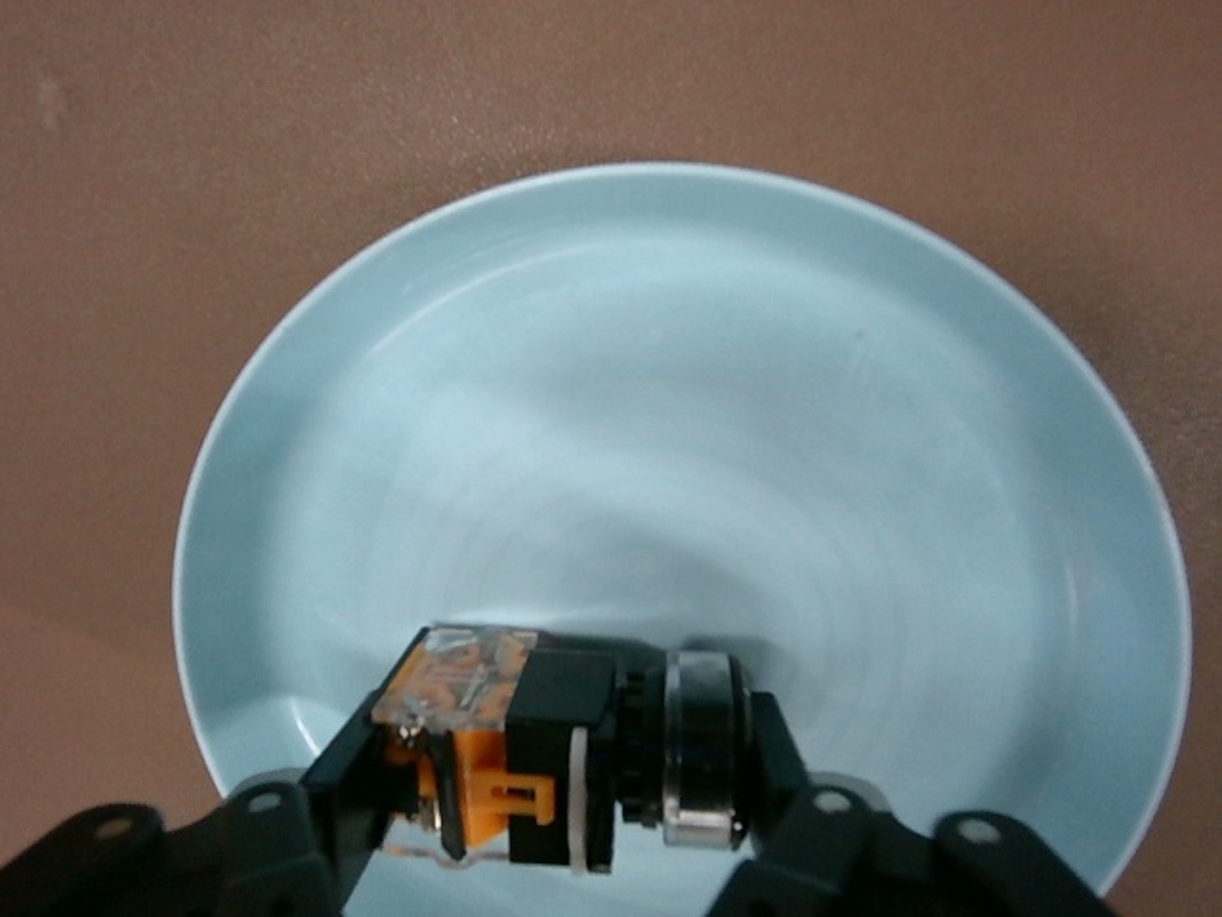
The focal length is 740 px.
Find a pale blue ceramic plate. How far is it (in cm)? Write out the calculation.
Pixel: (676, 405)
Edges: (204, 449), (1179, 557)
Apparent size = √((1179 − 204)² + (557 − 449)²) = 981 px
True size ≈ 17.0 cm
Distance = focal length × true size ÷ apparent size = 740 × 17.0 ÷ 981 = 12.8 cm
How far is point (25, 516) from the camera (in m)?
0.17
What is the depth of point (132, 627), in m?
0.17
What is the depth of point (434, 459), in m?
0.14
